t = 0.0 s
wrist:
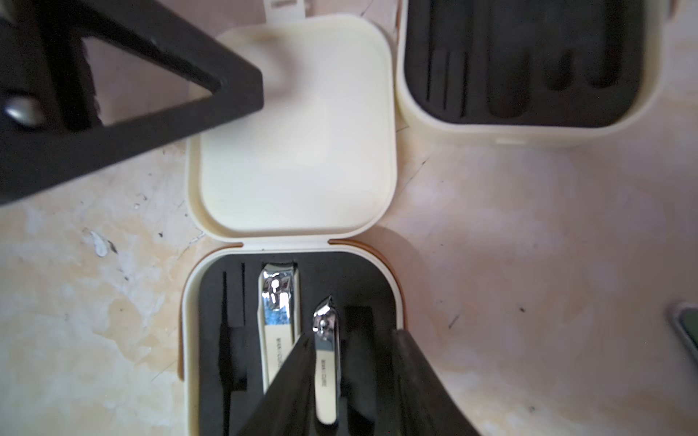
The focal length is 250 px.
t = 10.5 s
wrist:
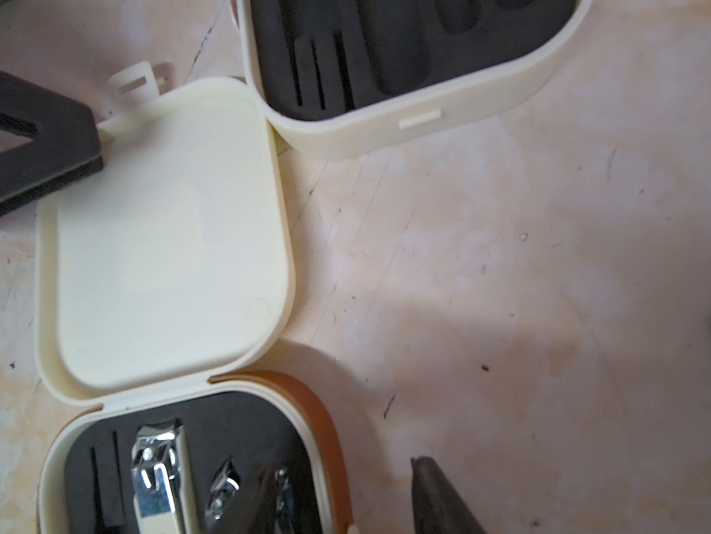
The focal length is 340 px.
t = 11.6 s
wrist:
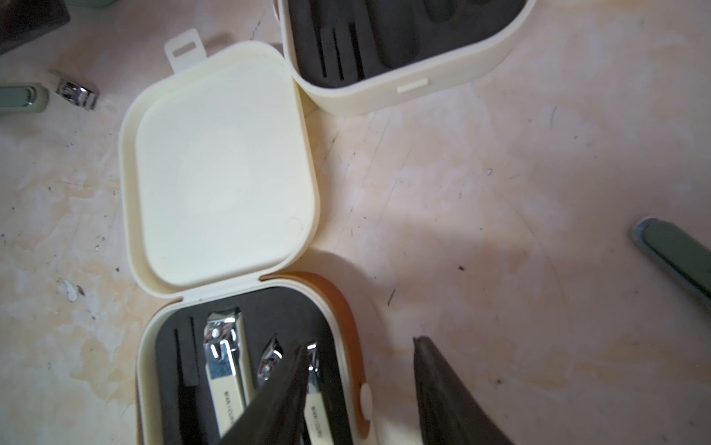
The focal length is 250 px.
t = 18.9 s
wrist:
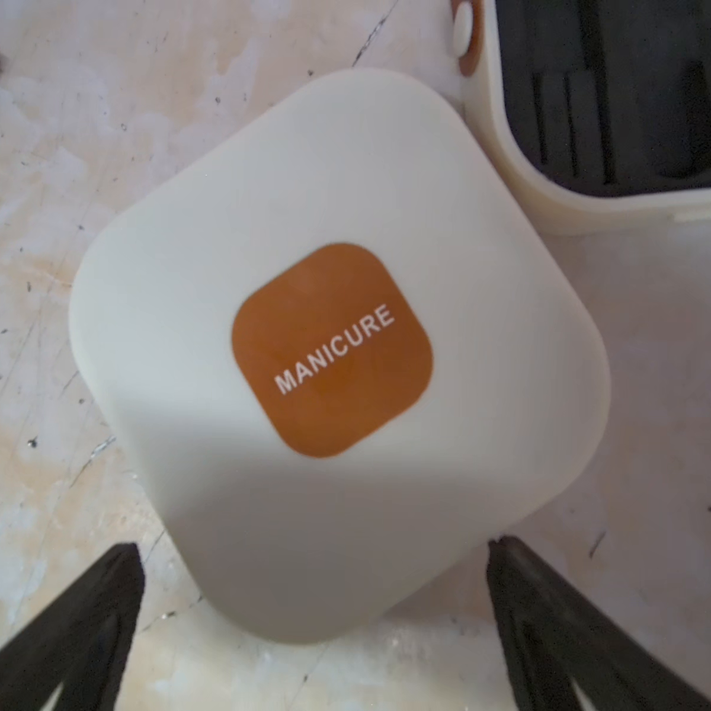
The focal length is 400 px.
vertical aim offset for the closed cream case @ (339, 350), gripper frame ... 5 cm up
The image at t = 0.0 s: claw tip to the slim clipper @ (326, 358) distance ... 3 cm
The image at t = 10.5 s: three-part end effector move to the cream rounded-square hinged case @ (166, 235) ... 7 cm to the left, 5 cm up, 7 cm forward
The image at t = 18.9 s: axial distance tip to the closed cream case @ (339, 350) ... 2 cm
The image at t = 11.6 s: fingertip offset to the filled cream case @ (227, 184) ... 7 cm to the left, 4 cm up, 6 cm forward
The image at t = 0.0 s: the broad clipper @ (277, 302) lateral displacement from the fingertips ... 4 cm to the left
